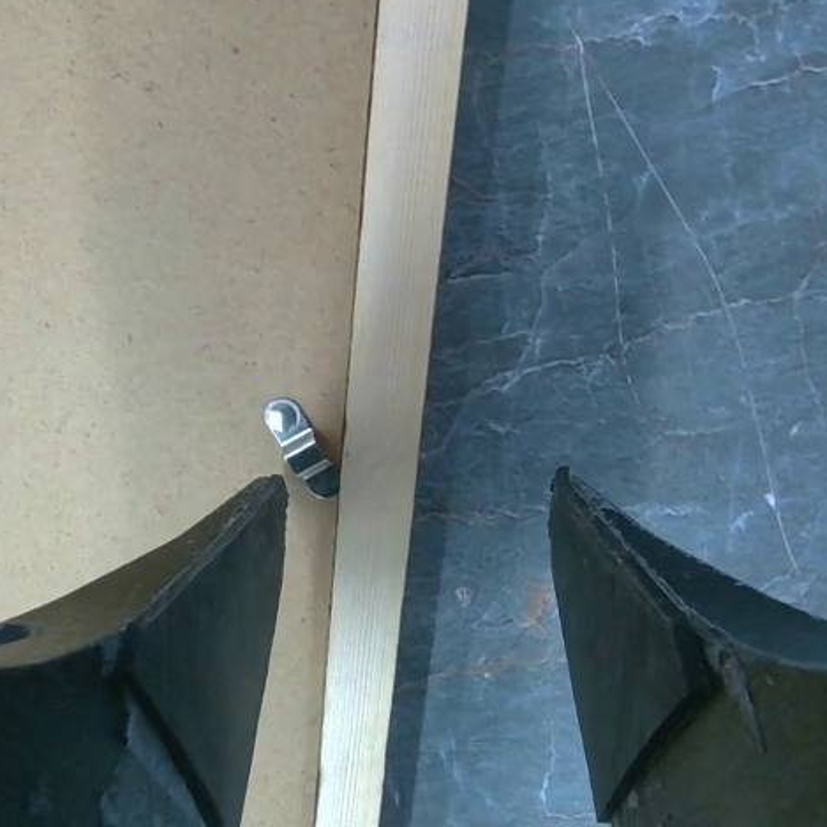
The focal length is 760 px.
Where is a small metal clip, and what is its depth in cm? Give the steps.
Location: (286, 417)
Opposite edges: (274, 400), (329, 497)
Apparent size = sqrt((329 - 274)**2 + (497 - 400)**2) = 112 px
Physical size ~ 2.4 cm
Depth = focal length * physical size / apparent size = 760 * 2.4 / 112 = 16.3 cm
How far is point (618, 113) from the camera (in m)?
0.15
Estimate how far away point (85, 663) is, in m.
0.06
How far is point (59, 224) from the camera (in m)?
0.15
